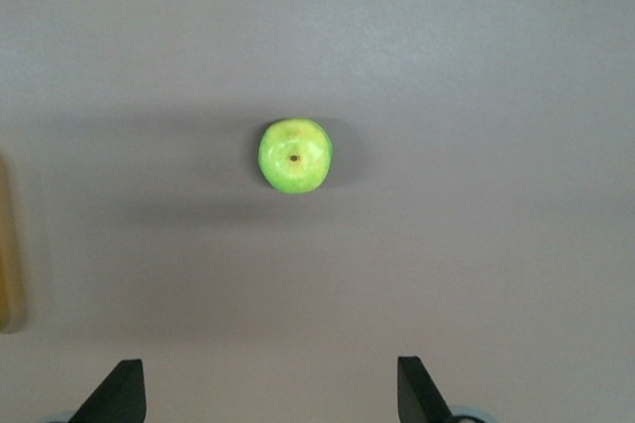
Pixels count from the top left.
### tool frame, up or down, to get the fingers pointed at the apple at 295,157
up

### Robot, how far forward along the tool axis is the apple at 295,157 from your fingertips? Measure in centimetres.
about 28.6 centimetres

